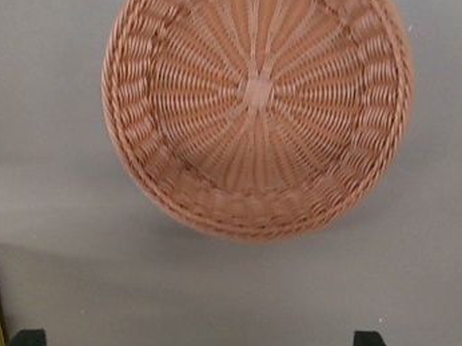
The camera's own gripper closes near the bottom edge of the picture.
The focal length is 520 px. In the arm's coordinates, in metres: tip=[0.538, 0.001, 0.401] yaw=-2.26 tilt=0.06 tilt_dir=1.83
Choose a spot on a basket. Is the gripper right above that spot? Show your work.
Basket: pixel (258, 64)
Going straight down, the gripper lands at: (240, 145)
Offset right in the picture ≈ 0.019 m
Offset up in the picture ≈ 0.082 m
Picture right, in the arm's axes = (cos(yaw), sin(yaw)) = (cos(-2.26), sin(-2.26)) = (-0.636, -0.772)
Picture up, in the arm's axes = (-sin(yaw), cos(yaw)) = (0.772, -0.636)
Move = offset right * picture right + offset up * picture up = 0.019 * (-0.636, -0.772) + 0.082 * (0.772, -0.636) = (0.051, -0.067) m
Goal = tip + move = (0.538, 0.001) + (0.051, -0.067) = (0.589, -0.066) m
Distance to move = sqrt(0.051^2 + (-0.067)^2) = 0.084 m
Lined up (within 0.02 m)? 0.084 >= 0.02, so no
